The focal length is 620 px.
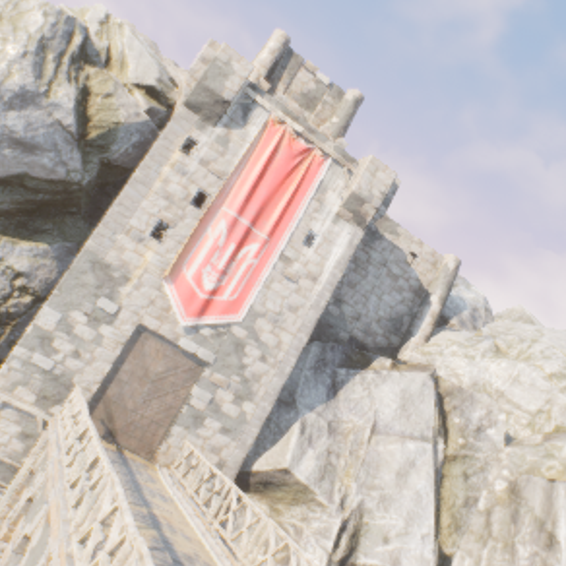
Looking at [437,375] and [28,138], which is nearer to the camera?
[28,138]

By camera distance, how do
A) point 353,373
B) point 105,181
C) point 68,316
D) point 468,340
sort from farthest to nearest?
point 468,340 → point 353,373 → point 105,181 → point 68,316

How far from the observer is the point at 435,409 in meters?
27.2

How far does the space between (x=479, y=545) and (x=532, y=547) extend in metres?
2.05

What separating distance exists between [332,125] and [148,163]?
11.5 m

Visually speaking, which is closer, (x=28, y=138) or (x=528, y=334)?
(x=28, y=138)

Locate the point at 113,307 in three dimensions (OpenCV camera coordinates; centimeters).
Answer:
(-584, 77, 2271)

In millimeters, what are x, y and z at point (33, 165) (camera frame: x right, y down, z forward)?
(-8722, -4256, 22857)

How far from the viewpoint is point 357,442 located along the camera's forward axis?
85.0 feet

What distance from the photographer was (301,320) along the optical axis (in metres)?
25.2

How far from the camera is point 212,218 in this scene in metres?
24.0

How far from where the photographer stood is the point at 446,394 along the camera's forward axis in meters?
28.3

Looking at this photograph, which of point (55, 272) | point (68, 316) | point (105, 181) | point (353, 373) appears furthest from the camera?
point (353, 373)

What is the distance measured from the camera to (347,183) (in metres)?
26.0

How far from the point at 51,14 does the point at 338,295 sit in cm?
1646

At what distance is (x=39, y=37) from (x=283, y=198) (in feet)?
35.1

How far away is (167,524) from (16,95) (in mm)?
15348

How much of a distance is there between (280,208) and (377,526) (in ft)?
42.1

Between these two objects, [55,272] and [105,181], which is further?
[105,181]

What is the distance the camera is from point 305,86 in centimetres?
3125

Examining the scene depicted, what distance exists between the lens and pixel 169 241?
77.1ft

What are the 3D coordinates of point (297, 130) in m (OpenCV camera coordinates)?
(0.69, -6.32, 25.21)

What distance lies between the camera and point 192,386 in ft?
78.4
